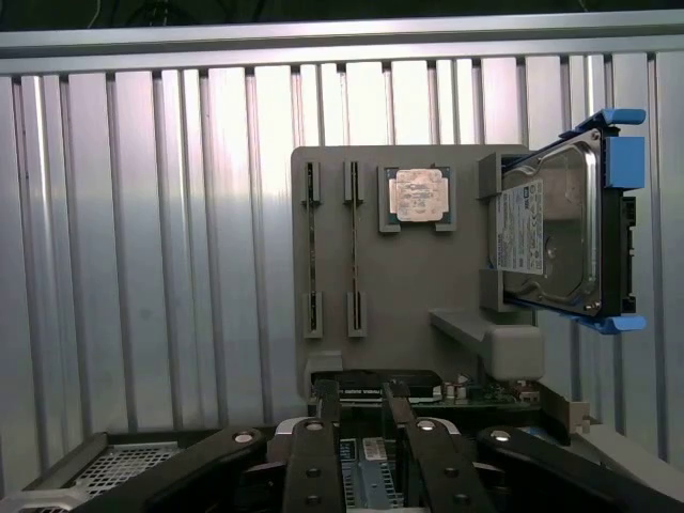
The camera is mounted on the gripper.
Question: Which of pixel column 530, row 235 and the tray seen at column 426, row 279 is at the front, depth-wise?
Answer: Pixel column 530, row 235

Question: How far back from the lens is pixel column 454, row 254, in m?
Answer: About 0.360 m

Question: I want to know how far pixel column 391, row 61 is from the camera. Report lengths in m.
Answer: About 0.366 m

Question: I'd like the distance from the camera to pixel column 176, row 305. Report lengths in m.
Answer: About 0.363 m

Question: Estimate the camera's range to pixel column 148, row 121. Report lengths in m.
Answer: About 0.360 m

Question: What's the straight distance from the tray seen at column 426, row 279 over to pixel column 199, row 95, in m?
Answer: About 0.252 m

